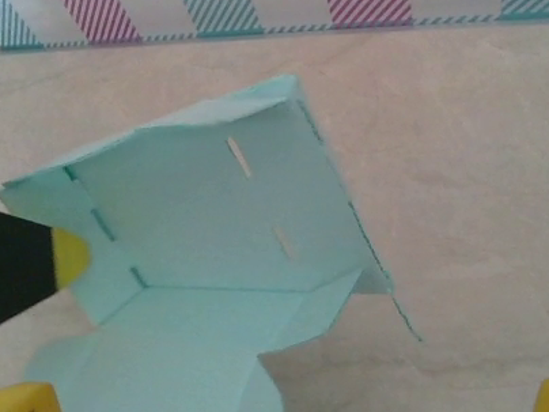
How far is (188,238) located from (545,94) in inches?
13.02

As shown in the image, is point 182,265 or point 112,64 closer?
point 182,265

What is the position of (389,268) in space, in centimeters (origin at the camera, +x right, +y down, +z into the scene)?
(8.5, 4.6, 39.5)

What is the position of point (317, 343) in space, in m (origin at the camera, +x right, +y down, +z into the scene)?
(0.031, 0.098, 0.379)

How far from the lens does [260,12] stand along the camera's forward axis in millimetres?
608

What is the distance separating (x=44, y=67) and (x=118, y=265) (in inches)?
19.26

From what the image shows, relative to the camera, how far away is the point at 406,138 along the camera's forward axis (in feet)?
1.505

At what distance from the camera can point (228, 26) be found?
2.097 feet

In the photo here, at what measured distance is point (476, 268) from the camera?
1.226 ft

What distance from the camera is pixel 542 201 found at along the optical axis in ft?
1.268

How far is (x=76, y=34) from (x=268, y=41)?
299 mm

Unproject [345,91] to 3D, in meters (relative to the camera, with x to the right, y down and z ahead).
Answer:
(0.069, -0.110, 0.513)

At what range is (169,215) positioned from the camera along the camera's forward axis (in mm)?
287

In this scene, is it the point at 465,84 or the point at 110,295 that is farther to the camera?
the point at 465,84

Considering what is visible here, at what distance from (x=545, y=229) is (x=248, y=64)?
0.349 meters

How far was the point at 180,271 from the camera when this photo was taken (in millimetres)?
317

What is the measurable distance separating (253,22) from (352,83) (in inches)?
6.86

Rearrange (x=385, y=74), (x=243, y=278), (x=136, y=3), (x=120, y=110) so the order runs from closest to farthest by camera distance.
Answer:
1. (x=243, y=278)
2. (x=385, y=74)
3. (x=120, y=110)
4. (x=136, y=3)

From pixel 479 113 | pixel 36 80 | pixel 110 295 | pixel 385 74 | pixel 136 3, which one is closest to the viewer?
pixel 110 295

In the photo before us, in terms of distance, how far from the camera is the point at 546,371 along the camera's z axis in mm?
322

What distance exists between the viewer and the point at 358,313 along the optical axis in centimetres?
38.2

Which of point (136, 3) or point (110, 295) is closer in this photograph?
point (110, 295)

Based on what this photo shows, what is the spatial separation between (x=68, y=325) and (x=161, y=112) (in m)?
0.245
